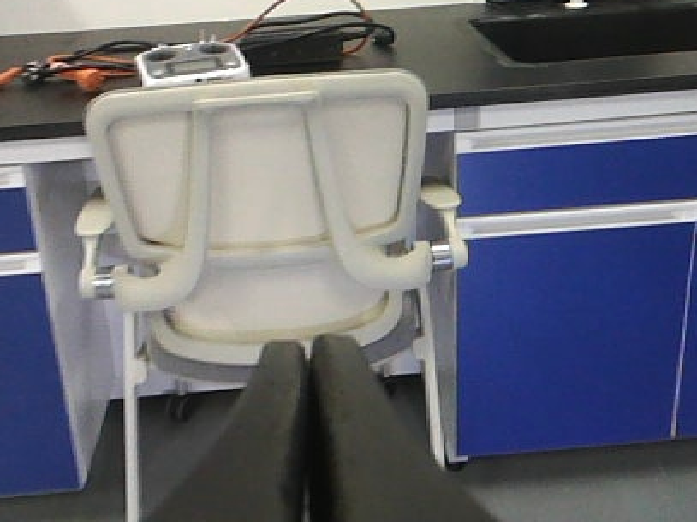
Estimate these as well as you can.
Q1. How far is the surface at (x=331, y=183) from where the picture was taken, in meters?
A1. 1.090m

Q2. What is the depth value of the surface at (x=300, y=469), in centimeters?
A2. 8.9cm

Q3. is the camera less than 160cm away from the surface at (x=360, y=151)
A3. yes

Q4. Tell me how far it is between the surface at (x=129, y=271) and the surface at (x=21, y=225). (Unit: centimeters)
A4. 22.7cm

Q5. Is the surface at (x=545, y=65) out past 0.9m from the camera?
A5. yes

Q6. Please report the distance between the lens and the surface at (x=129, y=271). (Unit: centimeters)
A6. 119.2cm

